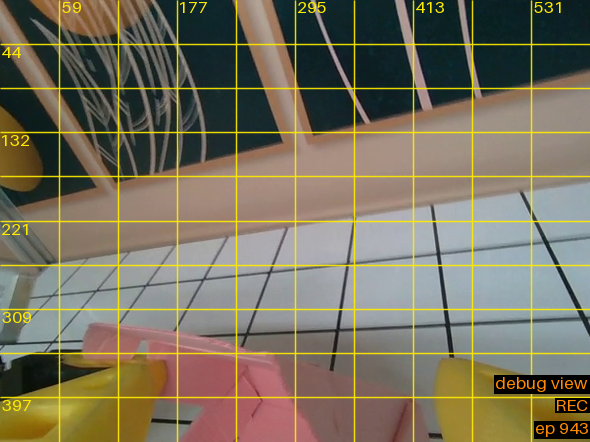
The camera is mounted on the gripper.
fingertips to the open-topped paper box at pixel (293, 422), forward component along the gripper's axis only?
The approach depth from the fingertips to the open-topped paper box at pixel (293, 422) is about 0.135 m.

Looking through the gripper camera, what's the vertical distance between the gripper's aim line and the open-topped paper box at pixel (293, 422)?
Viewed through the wrist-mounted camera, the open-topped paper box at pixel (293, 422) is displaced vertically from the gripper's boresight by 0.186 m down.

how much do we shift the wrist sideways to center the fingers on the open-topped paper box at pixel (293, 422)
Centering the tool tip on the open-topped paper box at pixel (293, 422) calls for a sideways translation of 0.006 m to the right.

